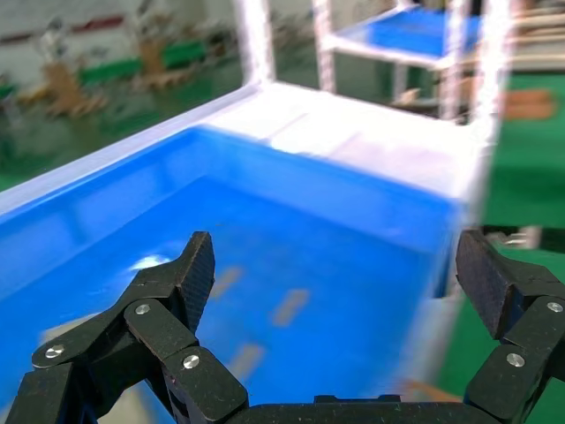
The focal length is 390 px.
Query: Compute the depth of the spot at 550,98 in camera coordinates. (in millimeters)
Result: roughly 1450 mm
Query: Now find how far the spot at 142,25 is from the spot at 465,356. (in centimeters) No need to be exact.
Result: roughly 423 cm
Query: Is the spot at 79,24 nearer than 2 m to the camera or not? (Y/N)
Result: N
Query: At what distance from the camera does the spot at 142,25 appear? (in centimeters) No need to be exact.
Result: roughly 388 cm
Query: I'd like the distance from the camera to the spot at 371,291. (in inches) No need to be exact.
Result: roughly 14 in
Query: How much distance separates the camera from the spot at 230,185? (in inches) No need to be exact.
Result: roughly 20 in
